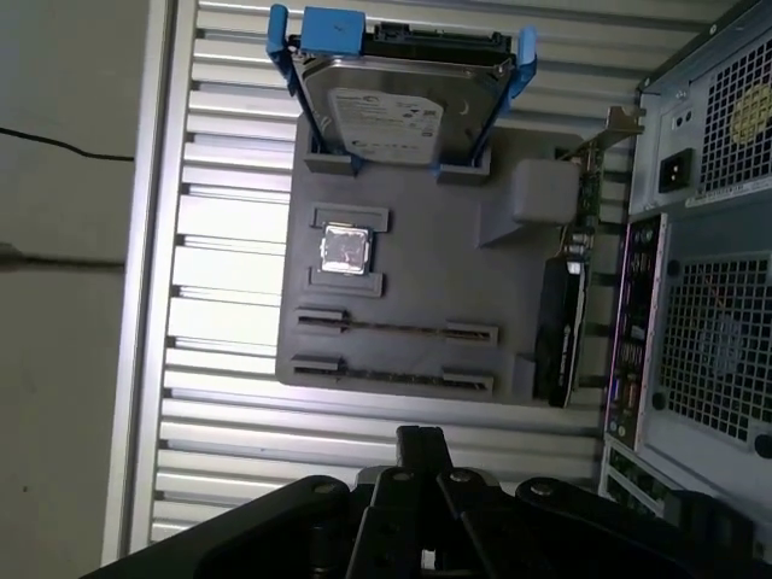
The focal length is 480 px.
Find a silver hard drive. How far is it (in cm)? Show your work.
Pixel: (393, 115)
Endpoints: (286, 79), (511, 101)
Span in pixels = √((511 - 286)² + (101 - 79)²) = 226 px
Physical span ≈ 11.0 cm
Depth = focal length · physical span / span in pixels = 480 · 11.0 / 226 = 23.4 cm
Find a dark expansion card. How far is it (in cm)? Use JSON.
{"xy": [561, 326], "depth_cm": 28.4}
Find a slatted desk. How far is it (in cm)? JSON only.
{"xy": [228, 397], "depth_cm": 36.4}
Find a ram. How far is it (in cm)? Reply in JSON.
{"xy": [393, 374], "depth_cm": 35.3}
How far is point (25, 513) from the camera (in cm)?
119.1
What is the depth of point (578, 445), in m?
0.363
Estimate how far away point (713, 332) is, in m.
0.249
